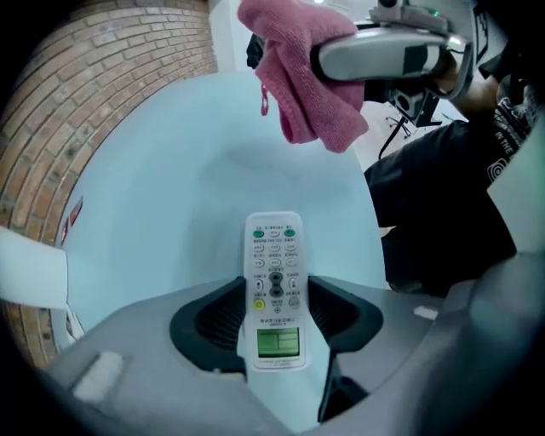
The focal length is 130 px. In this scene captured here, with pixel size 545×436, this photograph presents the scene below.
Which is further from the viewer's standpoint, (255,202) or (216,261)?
(255,202)

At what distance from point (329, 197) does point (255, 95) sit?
31.1cm

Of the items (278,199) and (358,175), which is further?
(358,175)

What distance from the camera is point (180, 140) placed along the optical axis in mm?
178

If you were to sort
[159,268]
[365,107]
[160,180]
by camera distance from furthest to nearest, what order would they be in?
1. [365,107]
2. [160,180]
3. [159,268]

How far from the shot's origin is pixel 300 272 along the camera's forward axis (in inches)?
3.54

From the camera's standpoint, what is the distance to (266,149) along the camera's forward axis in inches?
6.73

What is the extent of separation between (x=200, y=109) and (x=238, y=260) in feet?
1.119

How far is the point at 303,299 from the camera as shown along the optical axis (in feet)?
0.270

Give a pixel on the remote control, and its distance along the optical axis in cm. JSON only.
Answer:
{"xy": [274, 285], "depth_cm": 8.6}

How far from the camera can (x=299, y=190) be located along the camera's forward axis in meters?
0.147

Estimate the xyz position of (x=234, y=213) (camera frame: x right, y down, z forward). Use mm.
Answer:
(-42, -1, 131)

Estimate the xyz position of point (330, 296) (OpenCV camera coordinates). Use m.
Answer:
(0.032, 0.048, 0.063)

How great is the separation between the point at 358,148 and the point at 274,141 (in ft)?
5.988

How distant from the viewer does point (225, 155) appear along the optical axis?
0.536ft

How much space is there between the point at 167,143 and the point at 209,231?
7.98 inches

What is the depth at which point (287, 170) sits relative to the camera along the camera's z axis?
157 millimetres

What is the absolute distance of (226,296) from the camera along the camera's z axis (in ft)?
0.205
